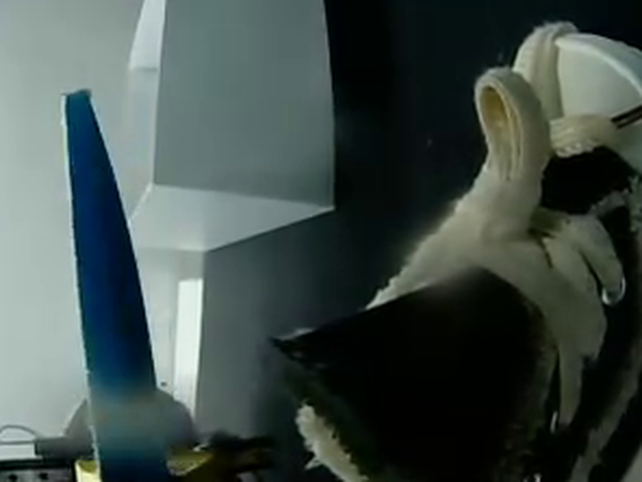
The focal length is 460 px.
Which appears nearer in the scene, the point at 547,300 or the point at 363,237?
the point at 547,300

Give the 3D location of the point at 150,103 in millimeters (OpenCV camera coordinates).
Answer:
(-246, -221, 653)

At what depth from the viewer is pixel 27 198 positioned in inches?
49.31

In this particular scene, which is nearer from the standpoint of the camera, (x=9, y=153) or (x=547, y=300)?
(x=547, y=300)

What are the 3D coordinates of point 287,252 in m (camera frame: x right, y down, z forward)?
(-0.032, 0.011, 0.428)

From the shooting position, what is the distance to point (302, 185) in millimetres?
346

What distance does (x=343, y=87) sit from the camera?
35.3 cm

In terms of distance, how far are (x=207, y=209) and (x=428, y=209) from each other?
0.189m

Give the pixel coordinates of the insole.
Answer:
(109, 363)

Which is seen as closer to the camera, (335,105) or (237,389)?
(335,105)

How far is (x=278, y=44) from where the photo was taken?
35.2 cm

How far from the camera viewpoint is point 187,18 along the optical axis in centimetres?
31.6

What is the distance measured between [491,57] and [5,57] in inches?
63.03

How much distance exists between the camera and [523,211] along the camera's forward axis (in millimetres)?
111

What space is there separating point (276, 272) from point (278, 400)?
12.3 cm

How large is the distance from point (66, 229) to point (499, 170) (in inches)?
58.15

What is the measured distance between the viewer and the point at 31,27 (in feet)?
4.137

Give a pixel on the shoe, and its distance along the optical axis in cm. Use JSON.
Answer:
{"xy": [543, 363], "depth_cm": 9.5}

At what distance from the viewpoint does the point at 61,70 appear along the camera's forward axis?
4.310 ft
